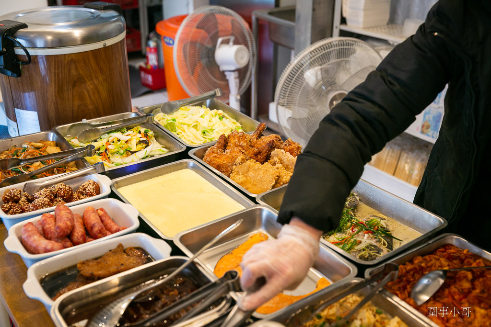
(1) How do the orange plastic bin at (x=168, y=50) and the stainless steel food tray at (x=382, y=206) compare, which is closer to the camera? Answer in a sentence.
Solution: It looks like the stainless steel food tray is nearer.
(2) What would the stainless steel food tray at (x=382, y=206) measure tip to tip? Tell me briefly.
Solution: Around 0.41m, longest side.
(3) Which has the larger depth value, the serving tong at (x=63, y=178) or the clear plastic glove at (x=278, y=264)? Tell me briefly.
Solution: The serving tong, by depth.
